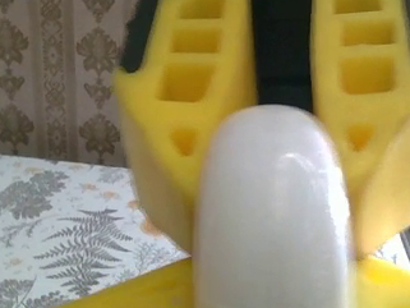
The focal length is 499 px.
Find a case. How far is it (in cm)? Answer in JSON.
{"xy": [271, 237], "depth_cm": 5.9}
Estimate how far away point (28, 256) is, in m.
0.535
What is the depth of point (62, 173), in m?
0.704
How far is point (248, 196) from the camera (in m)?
0.062
